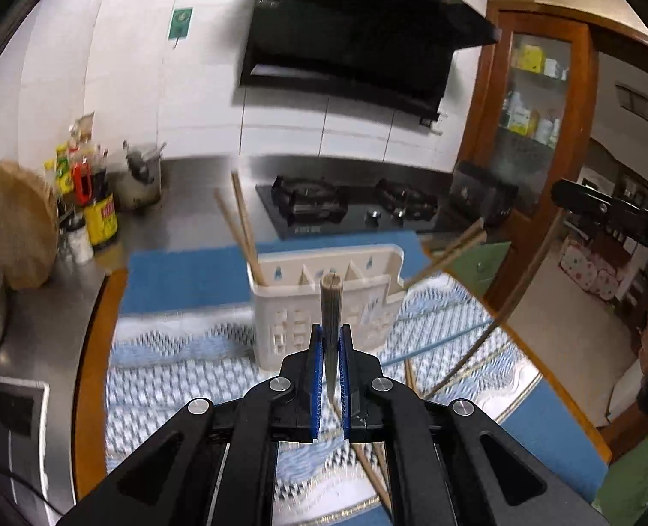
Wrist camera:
I'd like to know the distance between the surface at <427, 371> and the surface at <493, 94>. I need it in inches.
Approximately 57.9 inches.

What distance is there between the surface at <165, 130> and the wooden chopstick seen at <330, 306>? I need it in inches.
Approximately 38.9 inches.

Point to a white utensil holder, then give the depth in inches.
<282, 327>, 10.5 inches

